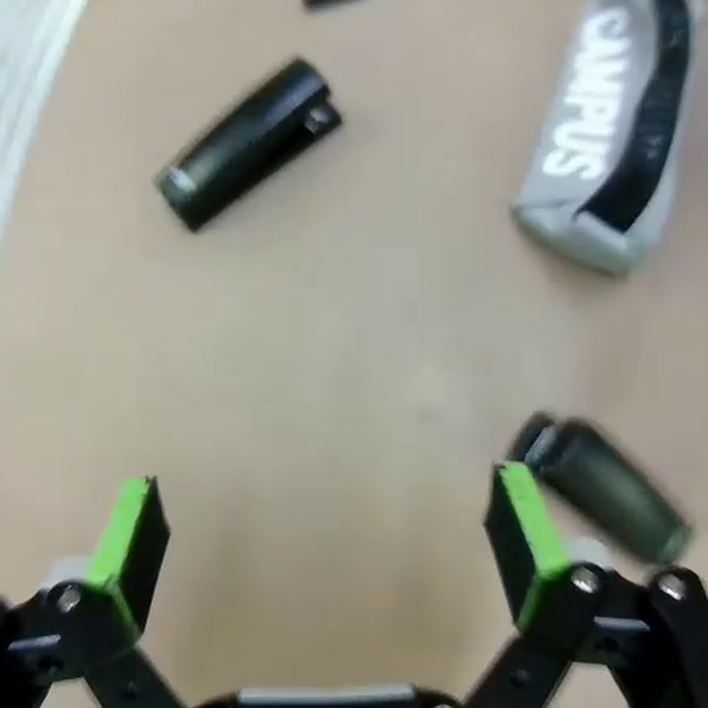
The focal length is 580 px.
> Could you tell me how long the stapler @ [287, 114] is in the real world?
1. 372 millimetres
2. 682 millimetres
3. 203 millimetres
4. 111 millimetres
4.
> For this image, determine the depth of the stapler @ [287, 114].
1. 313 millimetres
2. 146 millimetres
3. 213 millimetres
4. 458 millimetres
1.
